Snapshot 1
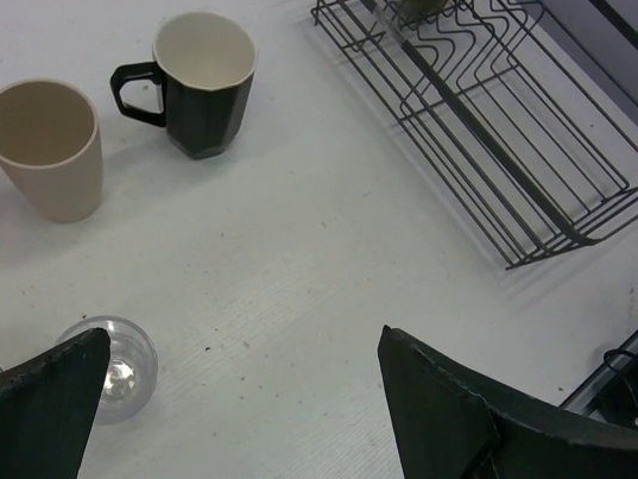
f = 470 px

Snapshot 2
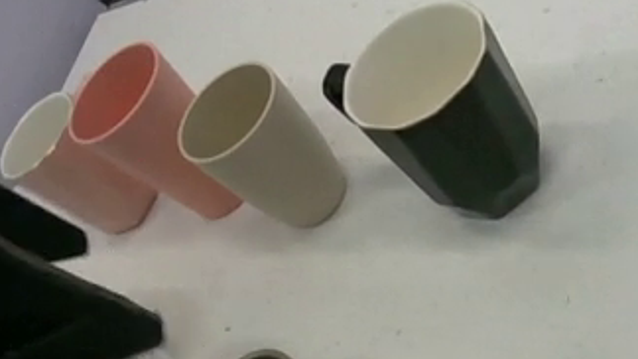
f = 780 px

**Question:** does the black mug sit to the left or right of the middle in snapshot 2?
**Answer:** right

